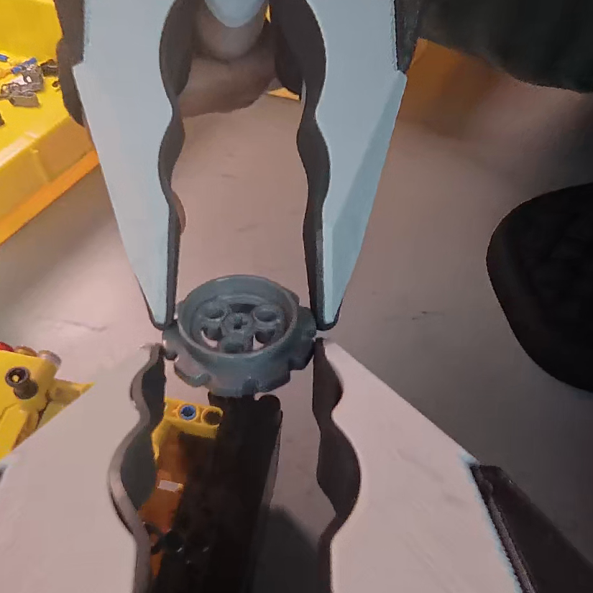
Query: From the camera, how far is the yellow bin at (1, 198)?
Result: It's about 333 mm away.
Query: Work out which of the spot at pixel (434, 387) and the spot at pixel (311, 75) is closer to the camera.
Result: That's the spot at pixel (311, 75).
Query: Estimate how far from the lens the spot at pixel (53, 383) is.
Result: Around 177 mm.
